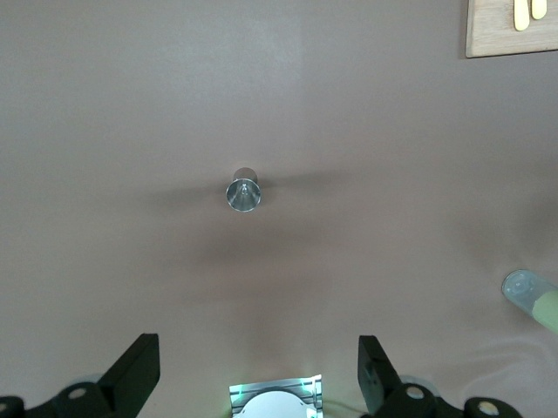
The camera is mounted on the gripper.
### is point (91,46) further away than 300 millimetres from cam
Yes

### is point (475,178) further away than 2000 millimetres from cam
No

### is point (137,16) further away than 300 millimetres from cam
Yes

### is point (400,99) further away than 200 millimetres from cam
Yes

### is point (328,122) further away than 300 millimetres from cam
Yes

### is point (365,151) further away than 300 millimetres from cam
Yes

